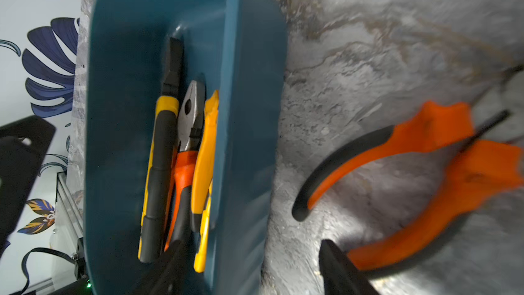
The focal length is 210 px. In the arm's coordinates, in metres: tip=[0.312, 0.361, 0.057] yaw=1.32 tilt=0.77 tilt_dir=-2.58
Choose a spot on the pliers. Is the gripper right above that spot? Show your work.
Pliers: at (485, 164)
Going straight down, the gripper lands at: (297, 221)
Gap right in the picture ≈ 0.078 m
Gap up in the picture ≈ 0.041 m
Picture right, in the arm's axes = (cos(yaw), sin(yaw)) = (cos(1.32), sin(1.32)) = (0.248, 0.969)
Picture up, in the arm's axes = (-sin(yaw), cos(yaw)) = (-0.969, 0.248)
Move = gap right × picture right + gap up × picture up = 0.078 × (0.248, 0.969) + 0.041 × (-0.969, 0.248) = (-0.020, 0.086) m
Target = tip + move = (0.312, 0.361) + (-0.020, 0.086) = (0.292, 0.447) m
Length of the move = √((-0.020)² + 0.086²) = 0.088 m
Lined up (within 0.02 m)? 0.088 ≥ 0.02, so no
